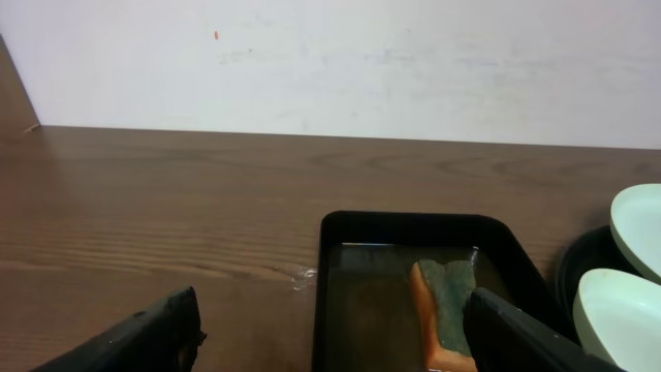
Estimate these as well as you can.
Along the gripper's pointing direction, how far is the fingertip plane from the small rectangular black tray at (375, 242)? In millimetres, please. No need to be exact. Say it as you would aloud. Two hundred twenty-four millimetres.
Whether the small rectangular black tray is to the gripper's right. Yep.
